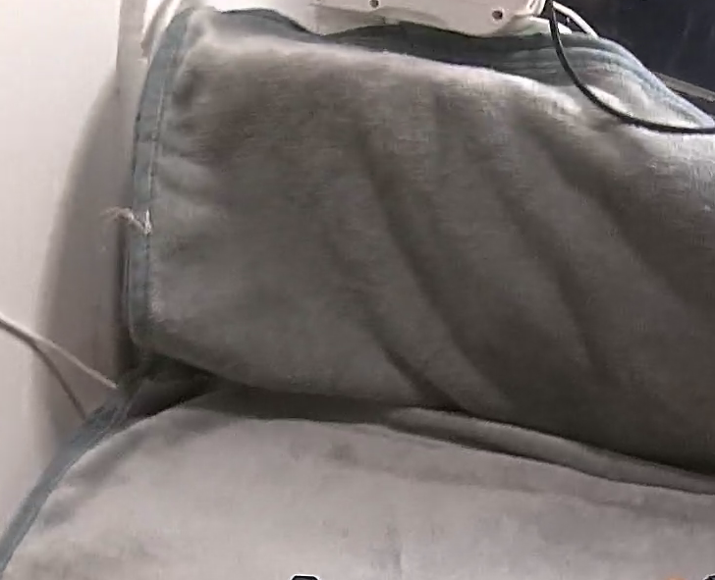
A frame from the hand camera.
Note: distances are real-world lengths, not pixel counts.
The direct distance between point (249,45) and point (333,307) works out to 14.6 centimetres.
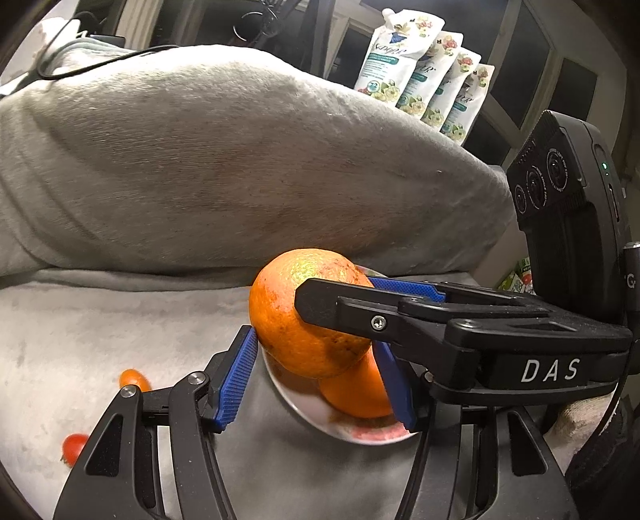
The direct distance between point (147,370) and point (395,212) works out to 26.5 centimetres.
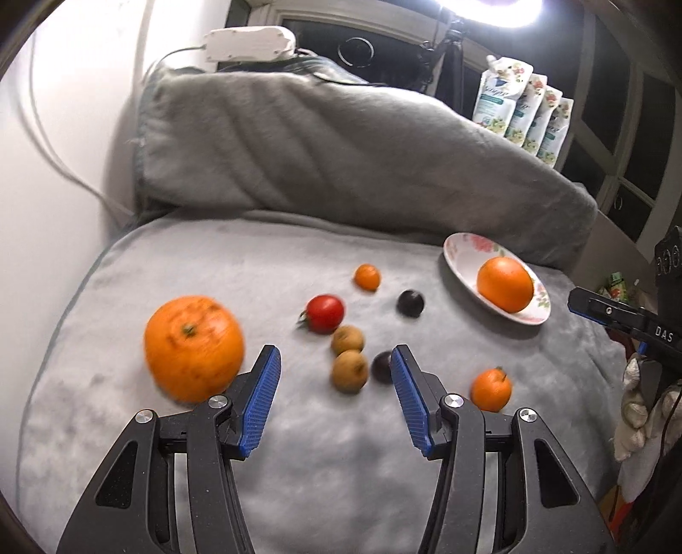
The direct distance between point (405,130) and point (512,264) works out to 19.9 centimetres.
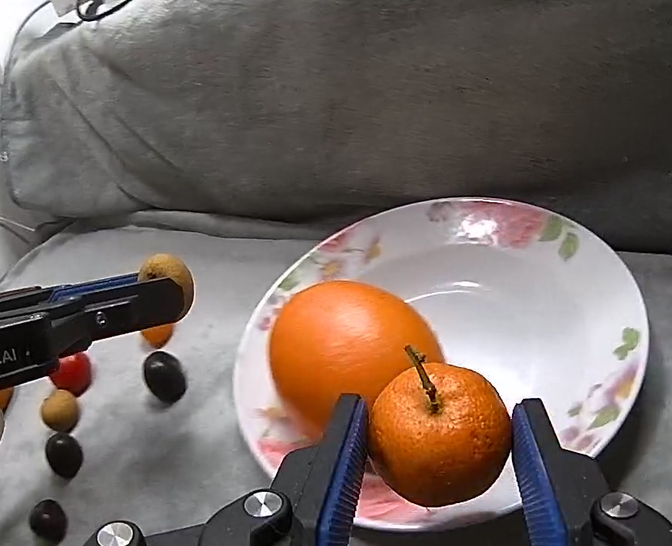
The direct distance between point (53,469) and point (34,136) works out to 35.3 centimetres.
